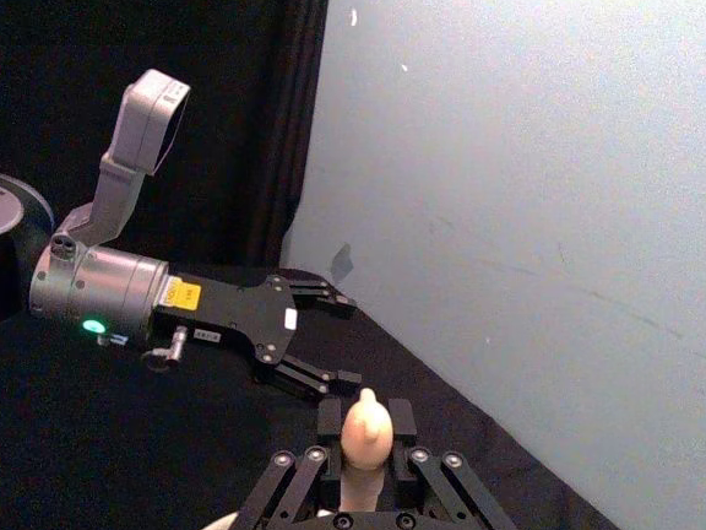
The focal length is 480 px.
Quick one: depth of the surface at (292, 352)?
0.586 m.
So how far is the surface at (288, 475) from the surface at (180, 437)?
0.310 m.
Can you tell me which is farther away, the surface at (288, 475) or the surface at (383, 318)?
The surface at (383, 318).
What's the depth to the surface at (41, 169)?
0.835 m.
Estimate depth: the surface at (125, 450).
0.368 m.
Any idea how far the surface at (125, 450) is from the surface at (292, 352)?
0.244 m.
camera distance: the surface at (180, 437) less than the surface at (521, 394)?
Yes.
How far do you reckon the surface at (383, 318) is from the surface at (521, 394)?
0.260 m.
